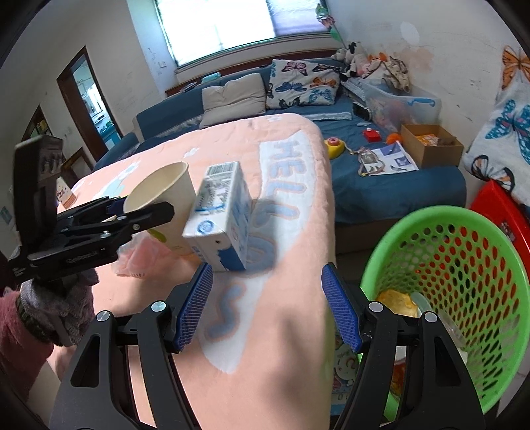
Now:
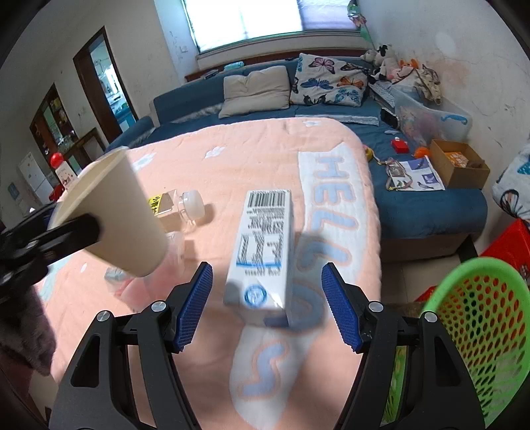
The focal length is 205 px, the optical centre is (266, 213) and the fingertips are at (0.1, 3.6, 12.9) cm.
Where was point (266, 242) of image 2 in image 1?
[216, 194]
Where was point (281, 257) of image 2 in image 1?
[226, 201]
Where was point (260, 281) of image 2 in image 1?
[210, 218]
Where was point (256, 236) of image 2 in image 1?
[210, 191]
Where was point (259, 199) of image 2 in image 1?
[215, 170]
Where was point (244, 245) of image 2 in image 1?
[201, 199]
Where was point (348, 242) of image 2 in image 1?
[297, 201]
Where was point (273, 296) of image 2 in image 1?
[218, 225]
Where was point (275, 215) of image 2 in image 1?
[225, 177]
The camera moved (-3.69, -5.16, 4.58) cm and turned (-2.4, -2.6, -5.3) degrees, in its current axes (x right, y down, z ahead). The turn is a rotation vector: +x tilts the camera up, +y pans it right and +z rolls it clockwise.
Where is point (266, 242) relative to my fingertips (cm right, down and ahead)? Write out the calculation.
Match in image 1: (216, 194)
Lens distortion: small
With the camera's turn undone = (216, 194) rotated by (2.4, 2.6, 5.3) degrees = (228, 181)
Disparity in y = 181 - 242 = -61 px
Pixels from centre = 181 - 213 = -32 px
Depth = (focal length * move down - pixels from centre * move ahead) / disparity = (205 * (-5.16) - (-32) * 4.58) / (-61) = (-1057.8 - (-146.56)) / (-61) = -911.24 / (-61) = 14.9 cm
Right of the camera = (x - centre x) * depth / focal length = (266 - 266) * 14.9 / 205 = 0.0 cm
Down from the camera = (y - centre y) * depth / focal length = (242 - 213) * 14.9 / 205 = 2.1 cm
Offset = (right, down, depth) - fingertips = (0.0, 2.1, 14.9) - (0.1, 3.6, 12.9) = (-0.1, -1.5, 2.0) cm
Between the fingers? no
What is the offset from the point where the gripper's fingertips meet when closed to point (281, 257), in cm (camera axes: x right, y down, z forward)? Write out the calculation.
Match in image 1: (226, 201)
Lens distortion: small
With the camera's turn undone = (226, 201) rotated by (2.4, 2.6, 5.3) degrees = (237, 189)
Disparity in y = 189 - 257 = -68 px
Pixels from centre = 189 - 213 = -24 px
Depth = (focal length * move down - pixels from centre * move ahead) / disparity = (205 * (-5.16) - (-24) * 4.58) / (-68) = (-1057.8 - (-109.92)) / (-68) = -947.88 / (-68) = 13.9 cm
Right of the camera = (x - centre x) * depth / focal length = (281 - 266) * 13.9 / 205 = 1.0 cm
Down from the camera = (y - centre y) * depth / focal length = (257 - 213) * 13.9 / 205 = 3.0 cm
Offset = (right, down, depth) - fingertips = (1.0, 3.0, 13.9) - (0.1, 3.6, 12.9) = (0.9, -0.6, 1.0) cm
Between the fingers? maybe
